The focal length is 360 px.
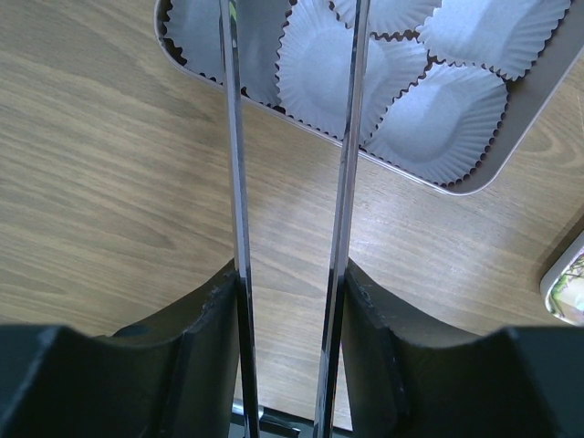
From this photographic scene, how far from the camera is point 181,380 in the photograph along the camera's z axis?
0.217 ft

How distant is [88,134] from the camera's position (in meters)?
0.221

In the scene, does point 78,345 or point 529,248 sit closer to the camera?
point 78,345

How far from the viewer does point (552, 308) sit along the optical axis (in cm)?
27.9

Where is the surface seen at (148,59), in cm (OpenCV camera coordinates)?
(-8.6, -9.4, 20.6)

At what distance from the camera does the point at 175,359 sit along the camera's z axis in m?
0.063

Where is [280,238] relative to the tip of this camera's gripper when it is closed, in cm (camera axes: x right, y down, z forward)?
(-0.9, -0.6, 10.7)

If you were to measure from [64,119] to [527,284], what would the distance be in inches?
14.04

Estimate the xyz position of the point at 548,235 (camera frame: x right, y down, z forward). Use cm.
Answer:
(19.4, 1.1, 27.0)

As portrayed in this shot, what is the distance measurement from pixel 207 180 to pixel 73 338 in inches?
8.00

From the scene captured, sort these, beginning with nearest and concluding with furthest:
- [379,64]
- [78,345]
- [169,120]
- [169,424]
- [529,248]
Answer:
[78,345] → [169,424] → [379,64] → [169,120] → [529,248]

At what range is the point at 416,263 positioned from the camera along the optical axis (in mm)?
272

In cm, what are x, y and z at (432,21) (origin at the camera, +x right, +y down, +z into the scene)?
(7.9, -11.5, 20.3)

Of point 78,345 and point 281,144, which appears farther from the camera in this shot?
point 281,144

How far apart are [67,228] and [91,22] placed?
13.3 centimetres

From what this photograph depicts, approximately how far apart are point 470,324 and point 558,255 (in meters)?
0.088

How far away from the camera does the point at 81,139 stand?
221 mm

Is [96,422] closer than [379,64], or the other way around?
[96,422]

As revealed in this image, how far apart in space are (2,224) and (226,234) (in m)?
0.151

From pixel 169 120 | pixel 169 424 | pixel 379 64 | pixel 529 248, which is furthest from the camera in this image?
pixel 529 248

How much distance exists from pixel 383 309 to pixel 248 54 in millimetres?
164

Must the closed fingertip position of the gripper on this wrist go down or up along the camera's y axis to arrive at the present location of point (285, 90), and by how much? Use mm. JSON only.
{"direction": "up", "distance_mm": 89}

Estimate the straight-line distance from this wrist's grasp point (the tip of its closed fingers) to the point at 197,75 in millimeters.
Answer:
94

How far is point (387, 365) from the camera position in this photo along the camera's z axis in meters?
0.066

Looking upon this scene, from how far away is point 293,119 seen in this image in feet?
0.599

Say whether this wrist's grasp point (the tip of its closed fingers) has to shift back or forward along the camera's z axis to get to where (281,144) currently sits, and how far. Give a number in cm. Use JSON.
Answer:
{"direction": "forward", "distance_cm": 8.1}

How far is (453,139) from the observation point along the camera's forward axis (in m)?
0.227
